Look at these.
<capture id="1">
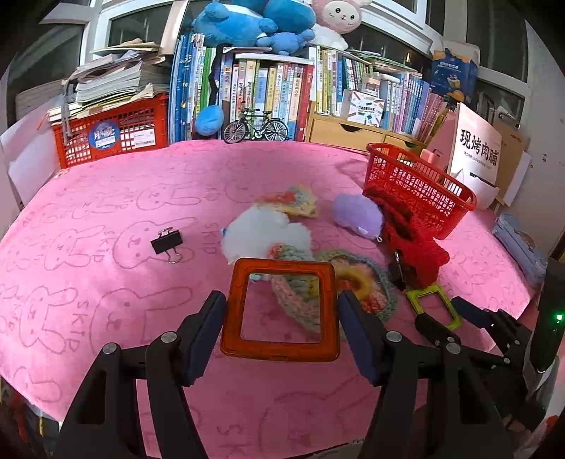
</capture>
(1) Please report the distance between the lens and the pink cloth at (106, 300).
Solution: 0.144 meters
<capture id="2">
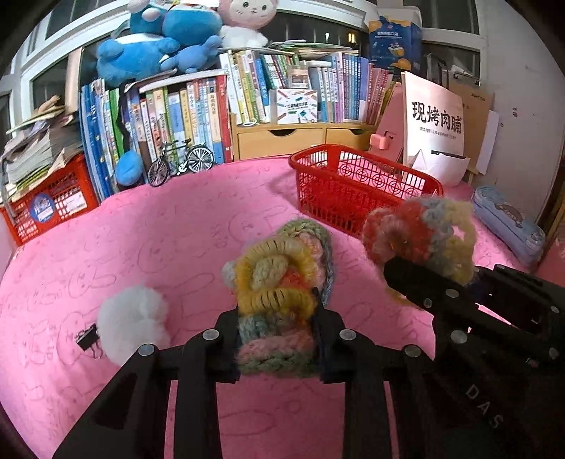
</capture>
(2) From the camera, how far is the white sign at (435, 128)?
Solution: 0.379 meters
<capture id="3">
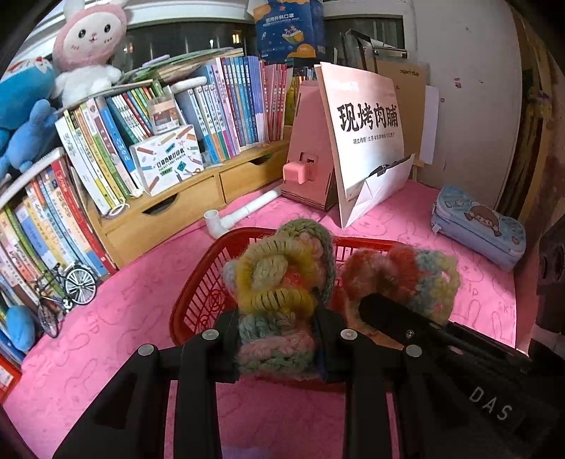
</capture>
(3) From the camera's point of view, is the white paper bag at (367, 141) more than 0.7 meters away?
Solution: no
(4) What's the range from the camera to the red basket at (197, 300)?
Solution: 0.189 meters
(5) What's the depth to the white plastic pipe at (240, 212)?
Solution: 0.388 meters
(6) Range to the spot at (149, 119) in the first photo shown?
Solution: 0.384 meters
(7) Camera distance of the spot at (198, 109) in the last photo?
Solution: 0.327 meters
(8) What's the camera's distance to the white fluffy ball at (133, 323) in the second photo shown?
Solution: 0.140 meters
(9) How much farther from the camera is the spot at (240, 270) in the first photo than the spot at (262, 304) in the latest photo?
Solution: 0.048 meters
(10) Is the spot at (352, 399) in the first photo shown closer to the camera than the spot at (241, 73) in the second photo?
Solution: yes
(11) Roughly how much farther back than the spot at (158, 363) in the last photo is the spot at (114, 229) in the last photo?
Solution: 0.212 meters
